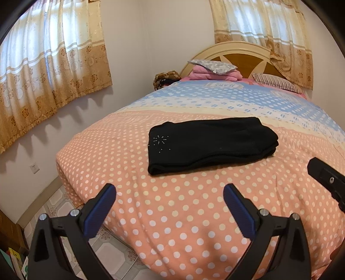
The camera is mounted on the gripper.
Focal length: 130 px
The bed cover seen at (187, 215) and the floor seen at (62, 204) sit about 1169 mm from each other.
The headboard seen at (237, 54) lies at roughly 1120 mm from the camera.
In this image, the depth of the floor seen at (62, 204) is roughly 776 mm.
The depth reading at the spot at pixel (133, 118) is 465 mm.
